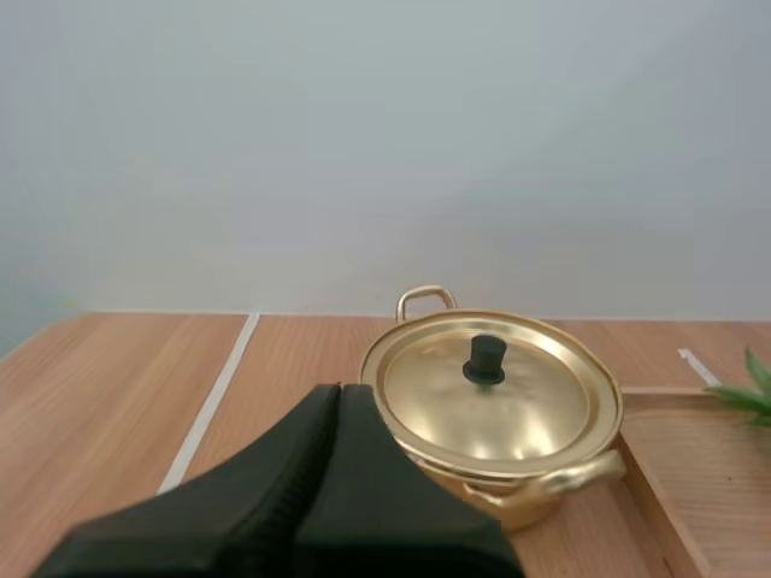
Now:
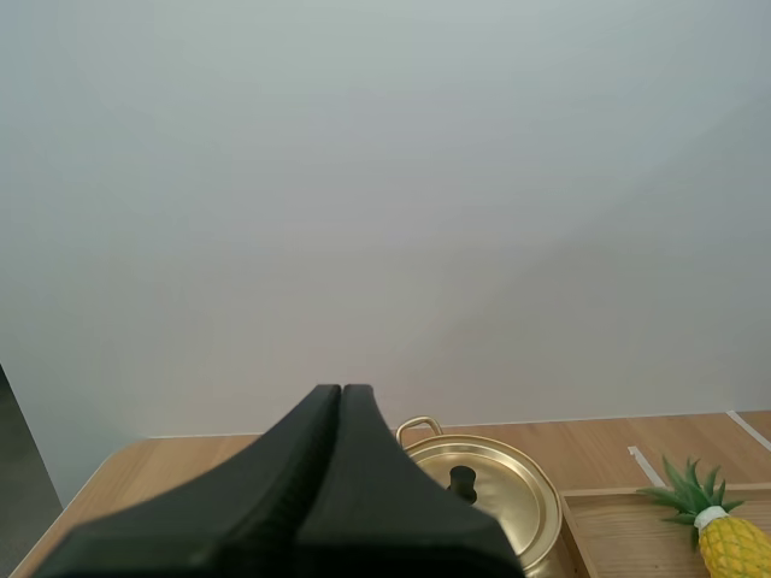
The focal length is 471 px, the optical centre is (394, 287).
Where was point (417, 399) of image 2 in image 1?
[424, 280]
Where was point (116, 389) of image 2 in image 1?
[52, 245]
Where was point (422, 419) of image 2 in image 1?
[432, 289]
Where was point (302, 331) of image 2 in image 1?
[285, 180]
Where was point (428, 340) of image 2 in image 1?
[444, 202]
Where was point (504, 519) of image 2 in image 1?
[538, 405]
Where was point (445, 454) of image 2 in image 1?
[463, 330]
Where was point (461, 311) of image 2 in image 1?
[490, 165]
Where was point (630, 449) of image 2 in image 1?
[681, 352]
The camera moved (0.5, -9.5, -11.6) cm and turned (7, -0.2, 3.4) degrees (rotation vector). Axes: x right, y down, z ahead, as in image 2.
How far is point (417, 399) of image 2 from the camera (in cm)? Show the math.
Match in image 1: (424, 280)
Lens distortion: small
Corrected for the turn = (424, 280) rotated by (-7, 0.2, -3.4) degrees = (427, 336)
Parallax in y = 336 - 399 = -63 px
Pixels from centre = 336 - 287 = 49 px
Depth = (focal length * move down - pixels from centre * move ahead) / parallax = (471 * (-9.5) - 49 * (-11.6)) / (-63) = (-4474.5 - (-568.4)) / (-63) = -3906.1 / (-63) = 62.0 cm
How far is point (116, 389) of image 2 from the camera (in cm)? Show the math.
Match in image 1: (52, 245)
Lens distortion: small
Corrected for the turn = (52, 245) rotated by (-7, 0.2, -3.4) degrees = (55, 323)
Parallax in y = 323 - 389 = -66 px
Pixels from centre = 323 - 287 = 36 px
Depth = (focal length * move down - pixels from centre * move ahead) / parallax = (471 * (-9.5) - 36 * (-11.6)) / (-66) = (-4474.5 - (-417.6)) / (-66) = -4056.9 / (-66) = 61.5 cm
